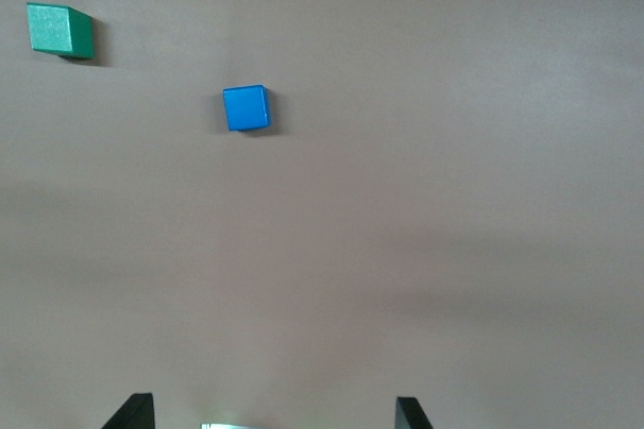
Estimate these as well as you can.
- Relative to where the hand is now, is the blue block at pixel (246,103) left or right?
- left
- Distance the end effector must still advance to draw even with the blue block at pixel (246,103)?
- 371 millimetres
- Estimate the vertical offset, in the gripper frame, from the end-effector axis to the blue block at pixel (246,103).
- 208 millimetres up
